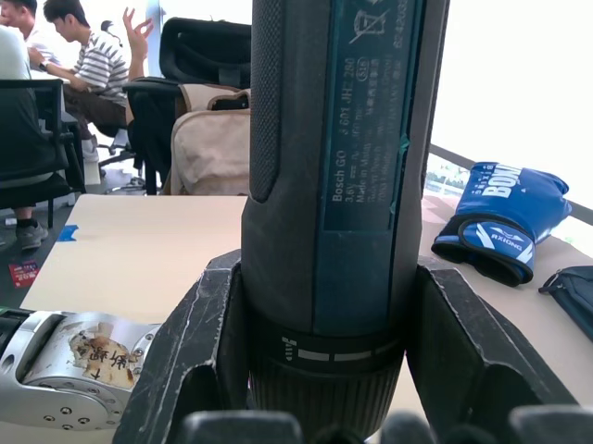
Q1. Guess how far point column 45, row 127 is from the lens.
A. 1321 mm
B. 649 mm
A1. A

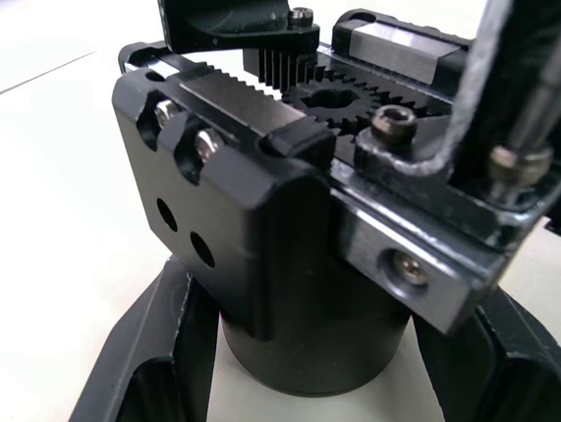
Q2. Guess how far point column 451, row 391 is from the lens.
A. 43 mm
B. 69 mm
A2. B

